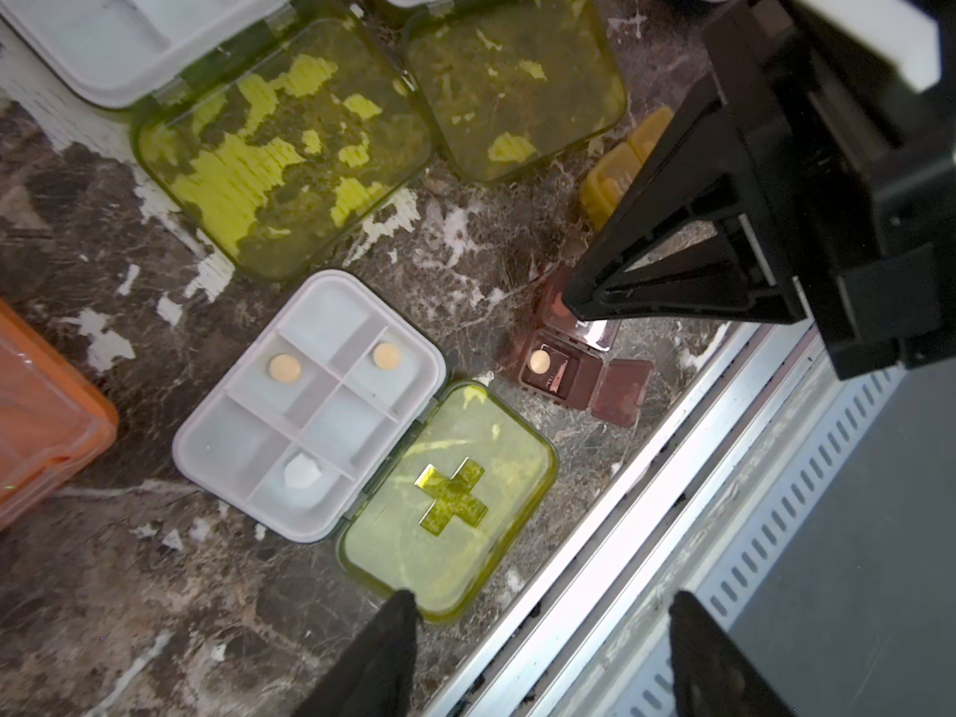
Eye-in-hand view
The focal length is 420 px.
Operator: In the direction the gripper is pointing, how far off is the cross @ [451, 500] in cm?
Robot: 9.6
Operator: What side-to-side motion aligns the claw with the cross @ [451, 500] in cm? Count right as positive.
Robot: -4.4
Operator: what's the side-to-side gap from the fingers to the white six-part plastic tray @ [307, 405]
Use cm. Use signs: + is right.
Robot: -9.2
Operator: the tiny brown plastic pillbox @ [560, 378] less than 5.4 cm from the end effector fingertips
Answer yes or no.
Robot: No
Operator: Robot, how far forward along the tool axis is the white six-part plastic tray @ [307, 405] from your fingertips in cm?
Robot: 8.2
